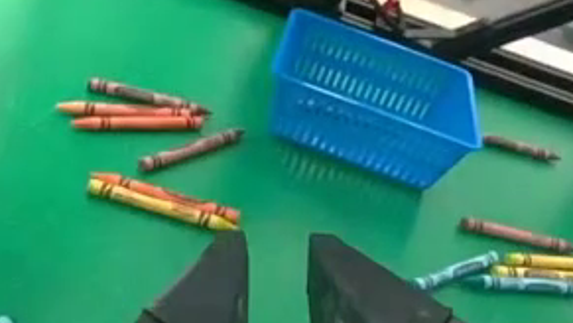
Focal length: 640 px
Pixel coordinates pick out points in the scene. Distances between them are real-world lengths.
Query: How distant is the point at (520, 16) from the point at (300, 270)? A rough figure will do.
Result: around 373 mm
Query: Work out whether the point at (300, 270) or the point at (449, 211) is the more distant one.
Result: the point at (449, 211)
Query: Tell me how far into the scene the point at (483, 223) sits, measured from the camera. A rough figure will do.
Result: around 468 mm
